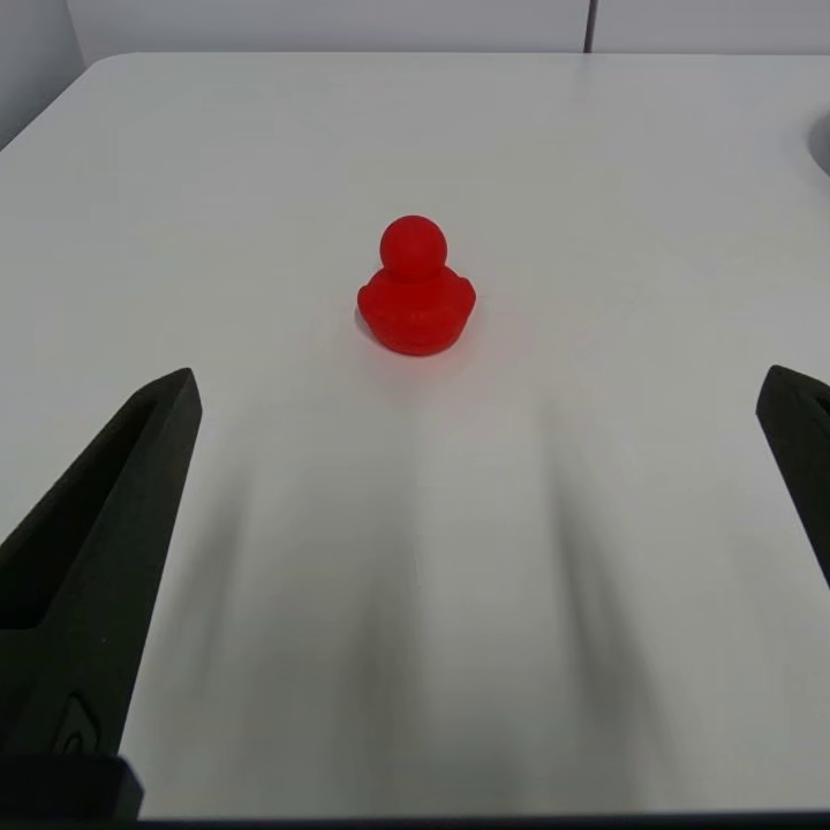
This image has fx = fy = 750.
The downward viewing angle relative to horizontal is 42°.
